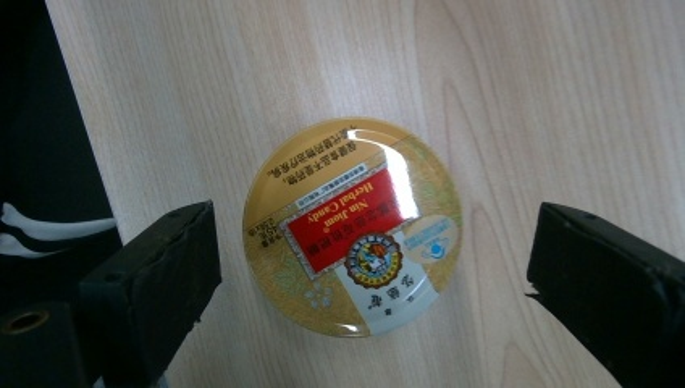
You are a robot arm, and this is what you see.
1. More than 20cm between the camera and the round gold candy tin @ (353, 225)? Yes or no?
No
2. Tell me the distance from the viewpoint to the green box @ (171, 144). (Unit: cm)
No green box visible
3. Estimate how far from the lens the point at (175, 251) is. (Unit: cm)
~7.2cm
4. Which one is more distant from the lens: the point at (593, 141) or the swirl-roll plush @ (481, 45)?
Not in view
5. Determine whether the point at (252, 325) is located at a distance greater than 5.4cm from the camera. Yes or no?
Yes
